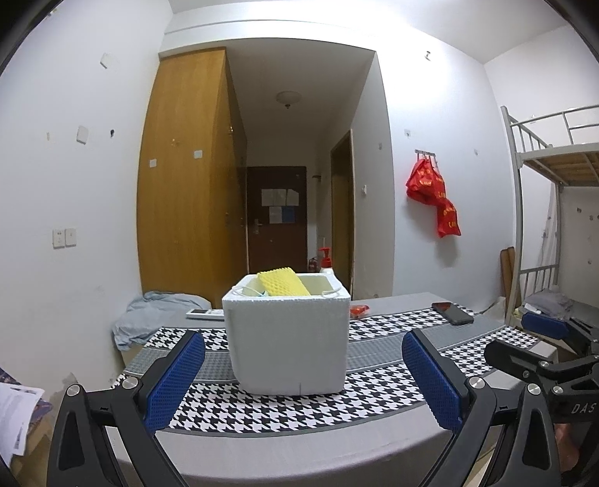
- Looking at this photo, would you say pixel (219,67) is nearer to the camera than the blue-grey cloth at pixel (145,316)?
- No
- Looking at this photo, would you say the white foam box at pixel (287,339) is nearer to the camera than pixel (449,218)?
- Yes
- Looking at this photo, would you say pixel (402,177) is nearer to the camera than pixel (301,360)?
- No
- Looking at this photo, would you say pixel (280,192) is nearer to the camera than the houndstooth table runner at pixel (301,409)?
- No
